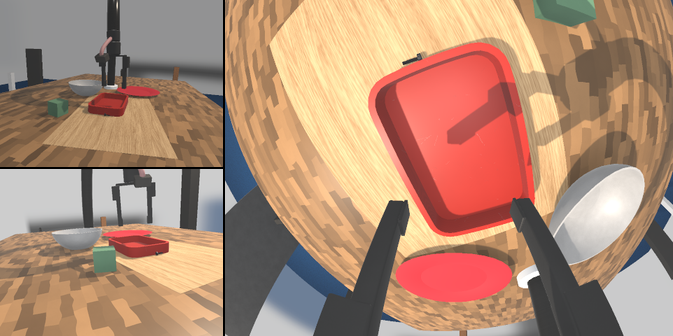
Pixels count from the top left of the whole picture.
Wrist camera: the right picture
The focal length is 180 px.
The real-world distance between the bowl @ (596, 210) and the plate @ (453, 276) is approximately 0.301 m.
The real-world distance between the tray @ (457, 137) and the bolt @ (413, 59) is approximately 0.092 m.
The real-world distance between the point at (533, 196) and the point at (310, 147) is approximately 0.302 m.
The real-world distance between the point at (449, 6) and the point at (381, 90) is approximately 0.109 m.
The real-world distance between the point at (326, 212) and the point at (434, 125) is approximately 0.243 m.
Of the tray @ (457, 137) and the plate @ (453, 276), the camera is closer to the tray.
